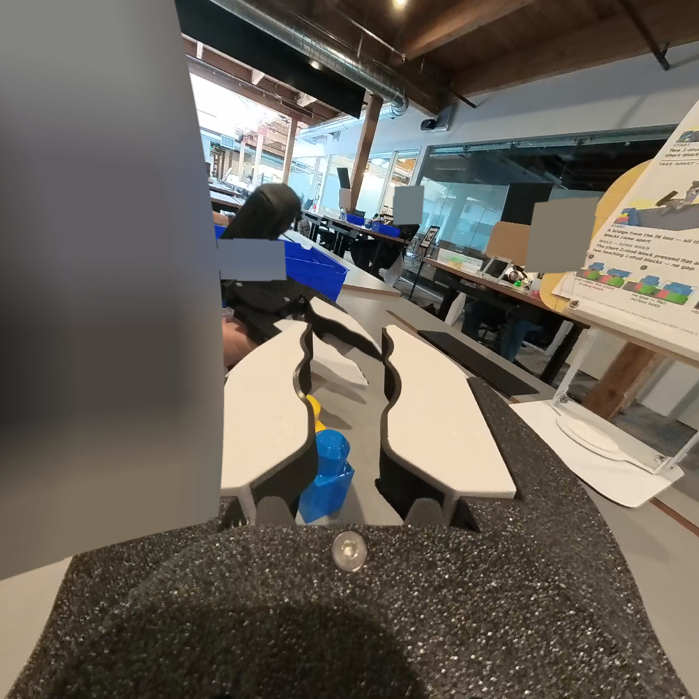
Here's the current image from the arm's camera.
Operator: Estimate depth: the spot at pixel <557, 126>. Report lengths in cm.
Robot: 361.8
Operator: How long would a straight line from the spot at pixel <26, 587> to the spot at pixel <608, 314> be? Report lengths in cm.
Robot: 55.7
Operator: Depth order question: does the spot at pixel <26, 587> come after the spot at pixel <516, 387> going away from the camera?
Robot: no
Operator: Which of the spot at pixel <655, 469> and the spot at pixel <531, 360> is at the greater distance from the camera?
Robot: spot at pixel <531, 360>
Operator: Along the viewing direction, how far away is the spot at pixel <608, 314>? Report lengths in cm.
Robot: 37.2
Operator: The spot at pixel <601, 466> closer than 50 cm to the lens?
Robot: yes
